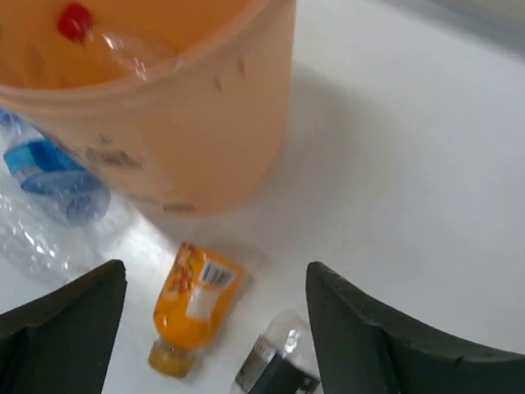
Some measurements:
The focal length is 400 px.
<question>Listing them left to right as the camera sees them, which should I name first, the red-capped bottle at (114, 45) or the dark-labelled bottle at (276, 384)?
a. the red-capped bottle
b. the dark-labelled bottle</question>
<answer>a.</answer>
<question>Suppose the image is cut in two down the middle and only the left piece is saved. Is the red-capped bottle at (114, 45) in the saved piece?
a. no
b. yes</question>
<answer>b.</answer>
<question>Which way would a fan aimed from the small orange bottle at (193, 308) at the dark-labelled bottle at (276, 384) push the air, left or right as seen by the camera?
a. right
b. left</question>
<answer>a.</answer>
